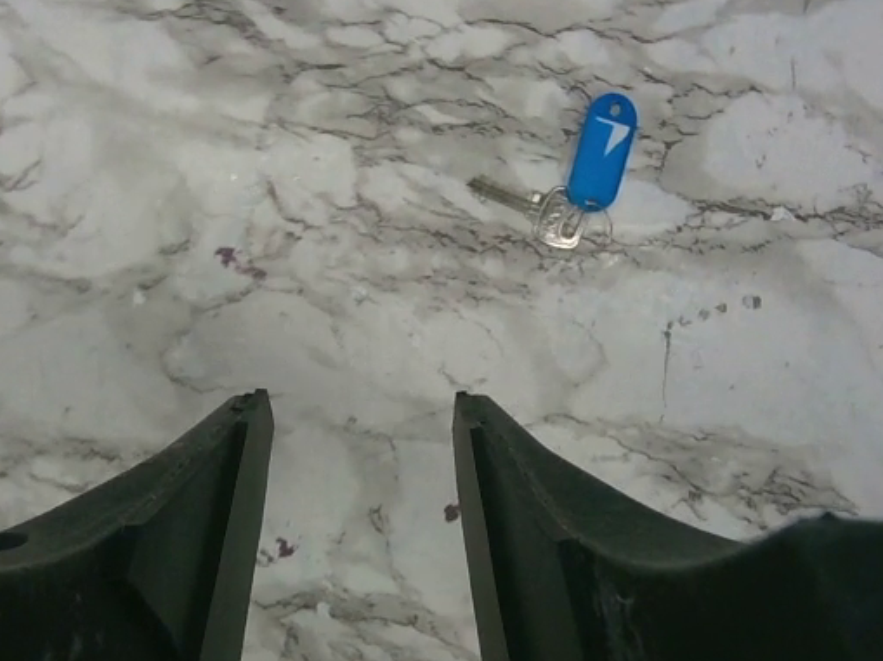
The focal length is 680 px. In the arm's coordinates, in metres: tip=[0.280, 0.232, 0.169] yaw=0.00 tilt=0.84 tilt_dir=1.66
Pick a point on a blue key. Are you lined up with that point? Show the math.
Blue key: pixel (609, 127)
Spot straight below the gripper: (410, 356)
Error right in the image ≈ 0.084 m
Error up in the image ≈ 0.094 m
Image right, in the arm's axes = (cos(yaw), sin(yaw)) = (cos(0.00), sin(0.00)) = (1.000, 0.000)
Image up, in the arm's axes = (-sin(yaw), cos(yaw)) = (0.000, 1.000)
Move = error right * image right + error up * image up = 0.084 * (1.000, 0.000) + 0.094 * (0.000, 1.000) = (0.084, 0.094) m
Target = tip + move = (0.280, 0.232) + (0.084, 0.094) = (0.364, 0.326) m
Distance to move = sqrt(0.084^2 + 0.094^2) = 0.126 m
Lined up (within 0.02 m)? 0.126 >= 0.02, so no
